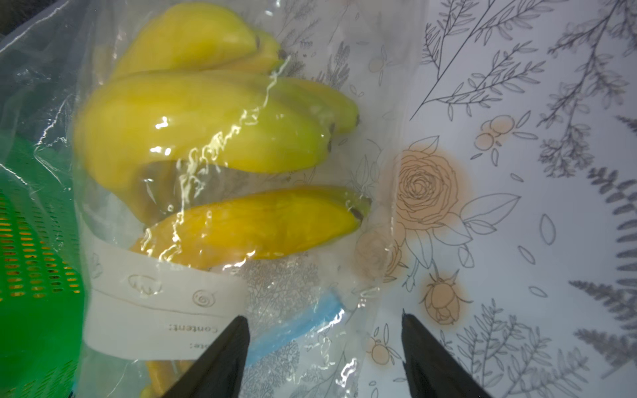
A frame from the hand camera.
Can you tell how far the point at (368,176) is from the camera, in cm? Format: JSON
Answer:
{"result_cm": 13.7}
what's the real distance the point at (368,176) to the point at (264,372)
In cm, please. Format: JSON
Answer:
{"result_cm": 14.7}
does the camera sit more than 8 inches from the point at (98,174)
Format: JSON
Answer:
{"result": false}
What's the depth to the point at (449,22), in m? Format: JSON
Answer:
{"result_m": 0.124}
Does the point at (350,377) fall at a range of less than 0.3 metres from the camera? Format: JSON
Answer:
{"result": true}
